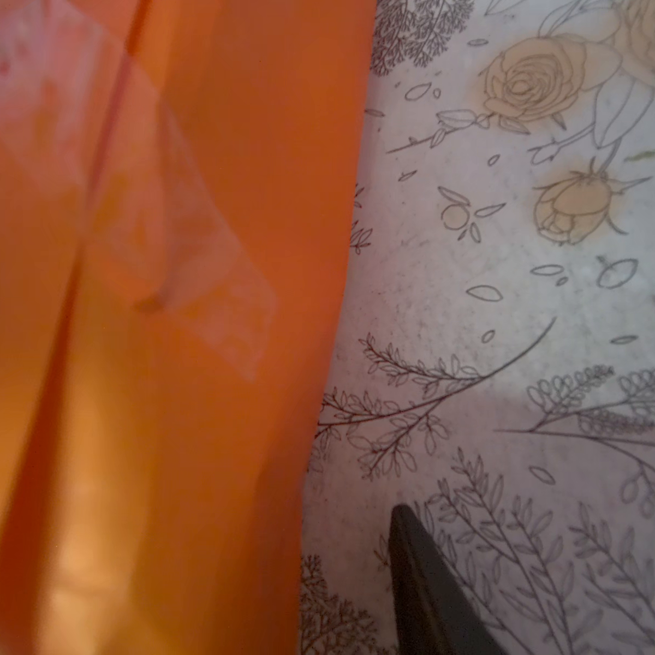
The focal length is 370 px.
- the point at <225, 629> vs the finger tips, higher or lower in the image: lower
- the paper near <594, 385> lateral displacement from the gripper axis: 64 mm to the right
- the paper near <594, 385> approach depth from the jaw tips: 12 mm
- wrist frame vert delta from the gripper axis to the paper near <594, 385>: 34 mm up
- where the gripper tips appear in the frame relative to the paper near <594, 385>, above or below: below
